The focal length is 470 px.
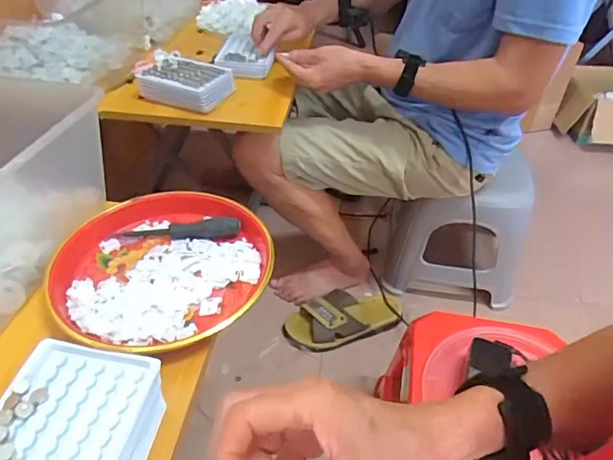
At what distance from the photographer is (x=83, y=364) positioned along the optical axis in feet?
1.135

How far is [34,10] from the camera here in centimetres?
86.0

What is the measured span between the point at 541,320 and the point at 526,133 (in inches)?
33.41

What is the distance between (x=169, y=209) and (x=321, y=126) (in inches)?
15.00

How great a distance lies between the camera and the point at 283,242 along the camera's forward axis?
1269mm

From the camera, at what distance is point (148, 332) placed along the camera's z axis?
1.413 ft

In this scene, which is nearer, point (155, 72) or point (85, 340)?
point (85, 340)

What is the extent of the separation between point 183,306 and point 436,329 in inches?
17.10

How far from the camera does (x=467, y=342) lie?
0.706 m

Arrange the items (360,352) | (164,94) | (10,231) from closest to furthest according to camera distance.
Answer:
(10,231)
(164,94)
(360,352)

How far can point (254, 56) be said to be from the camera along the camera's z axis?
833mm

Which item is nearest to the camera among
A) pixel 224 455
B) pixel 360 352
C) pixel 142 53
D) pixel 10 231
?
pixel 224 455

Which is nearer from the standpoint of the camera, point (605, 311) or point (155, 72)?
point (155, 72)

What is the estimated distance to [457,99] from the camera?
739 mm

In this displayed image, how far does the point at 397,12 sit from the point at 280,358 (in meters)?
0.790

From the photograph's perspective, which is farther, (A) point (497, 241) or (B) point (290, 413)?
(A) point (497, 241)

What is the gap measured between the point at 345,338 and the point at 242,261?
571mm

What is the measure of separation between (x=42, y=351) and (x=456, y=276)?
90.7 cm

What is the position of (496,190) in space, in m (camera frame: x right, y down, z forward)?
(0.382, -0.080, 0.936)

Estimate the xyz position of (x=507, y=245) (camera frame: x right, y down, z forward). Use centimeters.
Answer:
(44.5, 3.5, 103.2)

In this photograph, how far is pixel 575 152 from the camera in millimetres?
1646

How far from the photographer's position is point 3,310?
0.445 m

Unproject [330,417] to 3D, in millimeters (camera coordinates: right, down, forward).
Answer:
(12, 96, 238)
